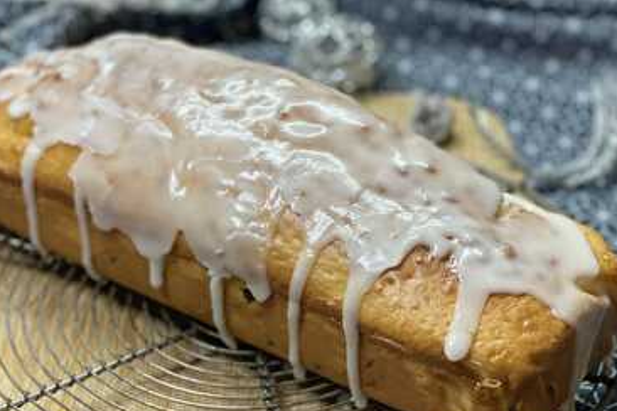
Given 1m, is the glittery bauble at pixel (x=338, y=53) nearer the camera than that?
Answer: Yes
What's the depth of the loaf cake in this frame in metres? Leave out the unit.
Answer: 0.657
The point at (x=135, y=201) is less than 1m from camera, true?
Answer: Yes
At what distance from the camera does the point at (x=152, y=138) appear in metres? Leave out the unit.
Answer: 0.691
